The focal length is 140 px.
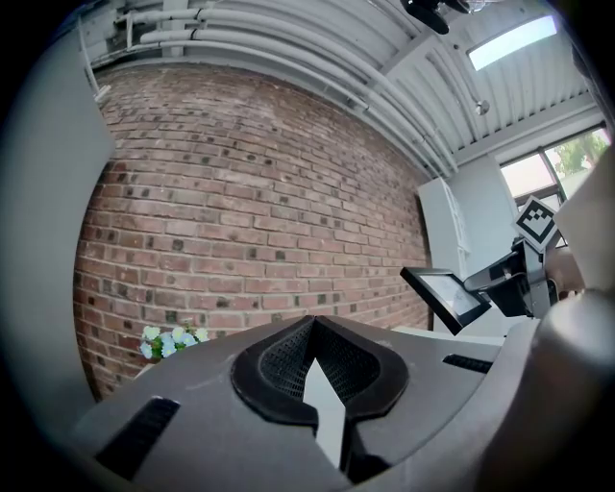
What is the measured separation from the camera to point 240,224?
1.626ft

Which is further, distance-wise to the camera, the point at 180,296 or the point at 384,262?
the point at 384,262

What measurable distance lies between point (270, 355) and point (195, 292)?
0.486 metres

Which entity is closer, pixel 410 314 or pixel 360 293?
pixel 360 293

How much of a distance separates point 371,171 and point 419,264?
0.852 m

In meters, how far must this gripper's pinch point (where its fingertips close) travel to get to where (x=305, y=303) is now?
0.478

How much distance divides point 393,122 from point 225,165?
1619mm

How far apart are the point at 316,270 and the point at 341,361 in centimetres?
53.3

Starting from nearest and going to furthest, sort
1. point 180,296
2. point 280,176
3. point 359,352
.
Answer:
point 359,352 → point 180,296 → point 280,176

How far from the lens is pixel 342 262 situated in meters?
0.674

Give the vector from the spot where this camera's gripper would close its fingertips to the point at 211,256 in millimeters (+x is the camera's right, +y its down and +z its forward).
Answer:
(-336, -18, 323)

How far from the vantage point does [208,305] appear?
397mm

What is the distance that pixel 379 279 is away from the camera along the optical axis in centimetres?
77.5

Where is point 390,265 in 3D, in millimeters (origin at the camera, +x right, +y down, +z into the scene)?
(507, 127, 849)

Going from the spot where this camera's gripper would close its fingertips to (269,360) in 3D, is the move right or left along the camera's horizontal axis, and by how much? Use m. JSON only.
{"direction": "left", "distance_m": 0.028}

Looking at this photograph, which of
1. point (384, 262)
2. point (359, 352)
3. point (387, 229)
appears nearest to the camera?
point (359, 352)

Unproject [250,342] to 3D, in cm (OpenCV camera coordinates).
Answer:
(-3.2, 5.2, 6.7)

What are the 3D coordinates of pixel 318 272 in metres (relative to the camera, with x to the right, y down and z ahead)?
(0.035, 0.113, 0.607)

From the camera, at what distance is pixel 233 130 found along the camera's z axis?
0.532 meters

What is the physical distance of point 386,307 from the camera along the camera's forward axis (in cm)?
77.2

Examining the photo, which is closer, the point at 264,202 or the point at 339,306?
the point at 264,202

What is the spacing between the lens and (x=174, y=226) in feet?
1.264

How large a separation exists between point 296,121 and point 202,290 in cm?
98.5

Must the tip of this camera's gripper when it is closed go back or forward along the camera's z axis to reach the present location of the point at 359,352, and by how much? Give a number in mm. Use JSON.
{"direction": "back", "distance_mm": 48}

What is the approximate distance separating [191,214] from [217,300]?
307 millimetres

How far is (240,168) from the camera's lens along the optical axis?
527 millimetres

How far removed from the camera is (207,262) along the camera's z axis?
1.385ft
